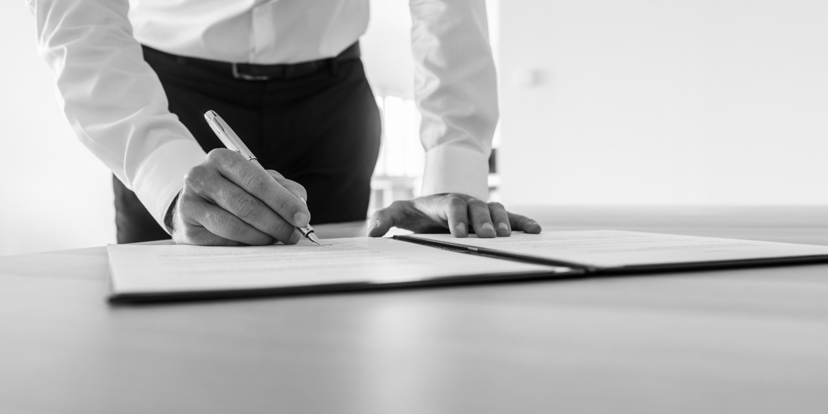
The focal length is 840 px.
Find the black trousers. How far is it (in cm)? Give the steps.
Location: (277, 133)
Endpoints: (115, 178), (379, 133)
Span in pixels = sqrt((379 - 115)**2 + (178 - 133)**2) = 268 px
True span ~ 34.2 cm
Depth = focal length * true span / span in pixels = 840 * 34.2 / 268 = 107.2 cm
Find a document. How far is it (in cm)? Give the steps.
Location: (299, 267)
Endpoints: (114, 271), (580, 271)
Span in pixels = 580 - 114 = 466 px
True span ~ 26.5 cm
Depth = focal length * true span / span in pixels = 840 * 26.5 / 466 = 47.8 cm
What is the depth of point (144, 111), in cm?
80.9
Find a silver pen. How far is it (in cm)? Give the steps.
Location: (244, 152)
Endpoints: (208, 111), (321, 245)
Span in pixels = sqrt((321 - 208)**2 + (245 - 111)**2) = 175 px
True span ~ 14.9 cm
Depth = focal length * true span / span in pixels = 840 * 14.9 / 175 = 71.5 cm
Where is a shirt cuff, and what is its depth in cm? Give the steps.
Location: (165, 176)
Endpoints: (146, 207), (187, 139)
Span in pixels = sqrt((187 - 146)**2 + (207 - 139)**2) = 79 px
True span ~ 7.4 cm
Depth = focal length * true span / span in pixels = 840 * 7.4 / 79 = 78.7 cm
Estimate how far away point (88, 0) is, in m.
0.848
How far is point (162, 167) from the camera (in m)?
0.782
